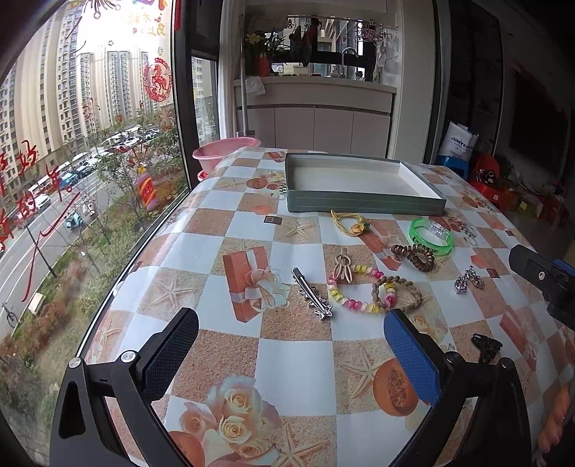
[request] Tell me the distance from the viewpoint to the empty grey-green tray located at (363, 207).
[reply] Approx. 13.0 inches.
[request] How far is it from the silver star clip located at (313, 295) over to point (175, 218)?
[reply] Approx. 9.4 inches.
[request] Which has the larger depth value, the silver star clip located at (313, 295) or point (410, 232)?
[reply] Point (410, 232).
[request] How much is the distance from the empty grey-green tray located at (363, 207) to point (419, 344)?
[reply] Approx. 11.2 inches.
[request] Tell me if point (175, 218) is beyond 5 inches from the camera. Return a boolean.
[reply] True
[request] Point (390, 419) — depth?
[reply] Approx. 4.5 inches.
[request] Please determine how far apart point (216, 342) and point (390, 419) are.
[reply] Approx. 6.1 inches.
[request] Roughly how far is point (410, 232) from point (246, 96) in the actual scene?
[reply] Approx. 59.5 inches.
